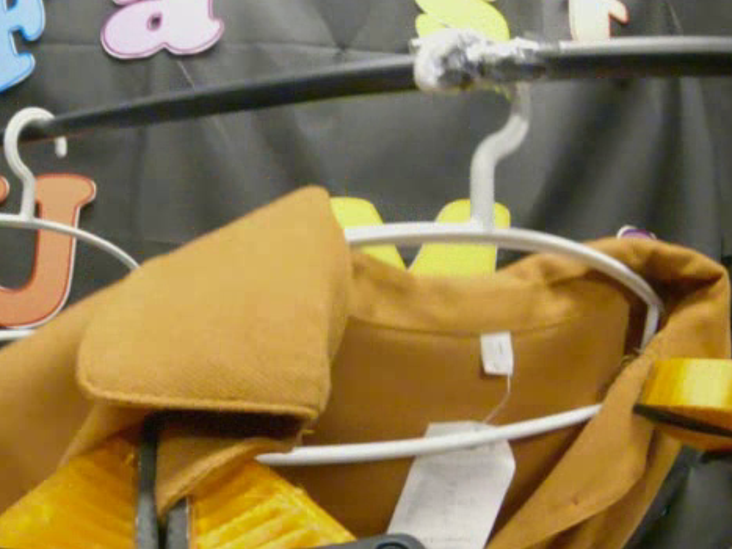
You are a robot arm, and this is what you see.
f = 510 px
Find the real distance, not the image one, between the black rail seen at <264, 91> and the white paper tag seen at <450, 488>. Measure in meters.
0.212 m.
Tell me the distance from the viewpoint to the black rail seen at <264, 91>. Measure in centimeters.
20.4 cm.
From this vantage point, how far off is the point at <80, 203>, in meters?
0.649 m.
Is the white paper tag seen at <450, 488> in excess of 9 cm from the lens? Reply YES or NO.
YES.
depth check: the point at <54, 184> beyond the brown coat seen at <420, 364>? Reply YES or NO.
YES.
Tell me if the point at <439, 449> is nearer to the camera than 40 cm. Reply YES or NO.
YES.
